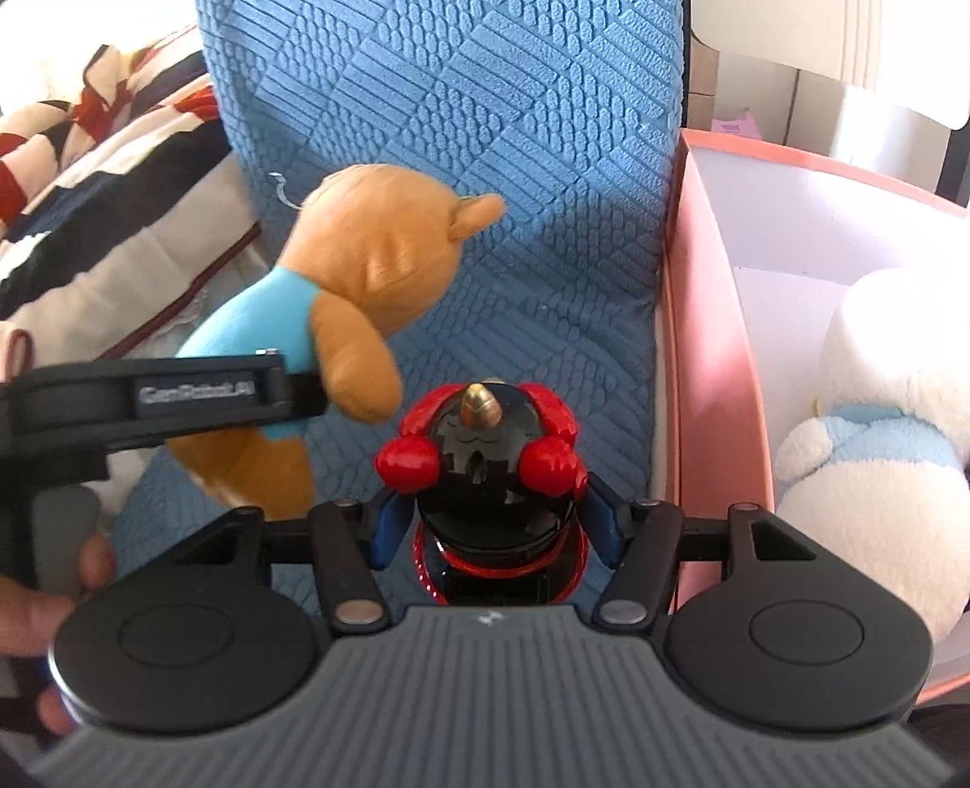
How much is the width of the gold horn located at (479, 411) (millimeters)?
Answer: 10mm
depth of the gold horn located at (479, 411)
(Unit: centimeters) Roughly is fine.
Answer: 11cm
